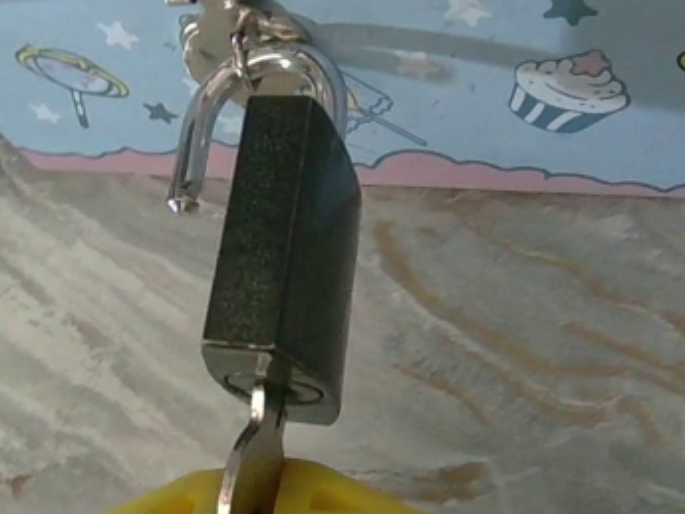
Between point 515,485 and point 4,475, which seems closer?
point 515,485

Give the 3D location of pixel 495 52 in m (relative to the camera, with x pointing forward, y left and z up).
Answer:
(0.116, -0.022, 0.030)

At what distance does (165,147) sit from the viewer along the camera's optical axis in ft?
0.54

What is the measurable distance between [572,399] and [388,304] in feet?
0.12

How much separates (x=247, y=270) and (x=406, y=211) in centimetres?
8.2

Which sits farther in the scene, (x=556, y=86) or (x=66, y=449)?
(x=66, y=449)

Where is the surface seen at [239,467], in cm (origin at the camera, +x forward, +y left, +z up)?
(7.7, 1.0, -2.1)

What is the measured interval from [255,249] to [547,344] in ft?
0.24

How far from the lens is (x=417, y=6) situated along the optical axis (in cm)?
11.0

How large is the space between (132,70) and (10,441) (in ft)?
0.26

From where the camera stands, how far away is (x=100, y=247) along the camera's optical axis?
17.0cm

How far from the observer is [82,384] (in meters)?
0.15

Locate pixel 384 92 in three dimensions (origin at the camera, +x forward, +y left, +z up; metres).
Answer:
(0.129, -0.007, 0.027)

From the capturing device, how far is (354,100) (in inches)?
5.23

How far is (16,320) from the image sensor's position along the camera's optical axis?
6.55 inches

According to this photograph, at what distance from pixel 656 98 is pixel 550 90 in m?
0.01

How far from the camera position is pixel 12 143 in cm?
19.5

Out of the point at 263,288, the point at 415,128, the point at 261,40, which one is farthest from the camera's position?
the point at 415,128

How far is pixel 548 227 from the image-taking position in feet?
0.47

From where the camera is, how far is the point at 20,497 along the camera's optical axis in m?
0.14

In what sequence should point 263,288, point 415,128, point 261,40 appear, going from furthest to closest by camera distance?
1. point 415,128
2. point 261,40
3. point 263,288

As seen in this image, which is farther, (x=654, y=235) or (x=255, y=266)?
(x=654, y=235)
